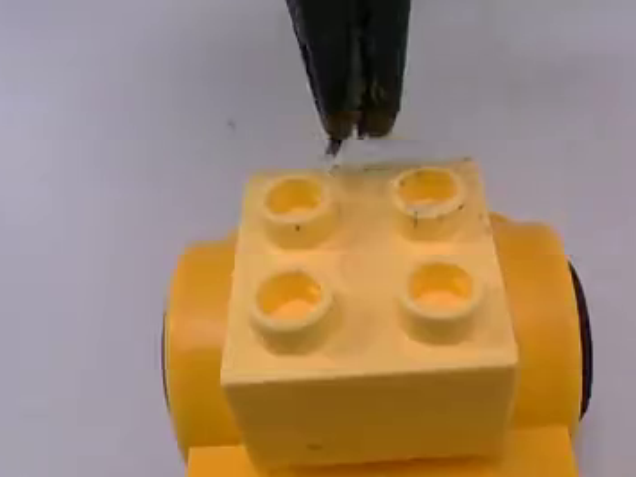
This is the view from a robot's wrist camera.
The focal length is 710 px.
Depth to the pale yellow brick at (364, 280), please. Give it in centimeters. 8.4
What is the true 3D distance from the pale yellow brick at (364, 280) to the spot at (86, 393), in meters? 0.067
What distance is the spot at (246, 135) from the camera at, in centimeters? 17.2
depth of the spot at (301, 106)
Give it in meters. 0.177
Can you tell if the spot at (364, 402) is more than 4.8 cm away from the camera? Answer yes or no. yes
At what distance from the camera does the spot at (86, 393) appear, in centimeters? 12.6
